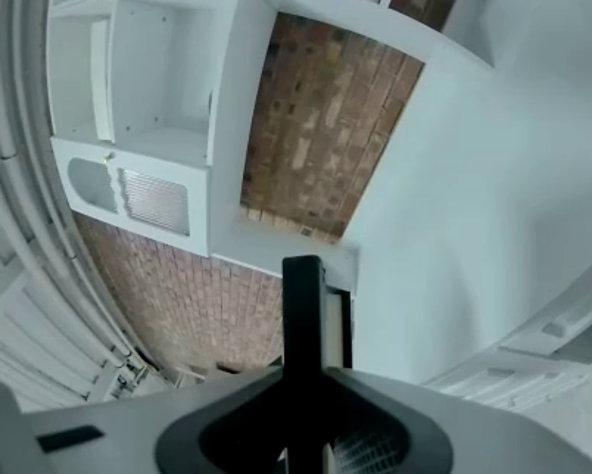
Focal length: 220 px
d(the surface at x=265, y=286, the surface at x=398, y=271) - 88.8 cm
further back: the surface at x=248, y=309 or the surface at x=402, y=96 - the surface at x=248, y=309
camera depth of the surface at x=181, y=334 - 192.5 cm
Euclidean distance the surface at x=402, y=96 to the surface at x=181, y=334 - 239.2 cm
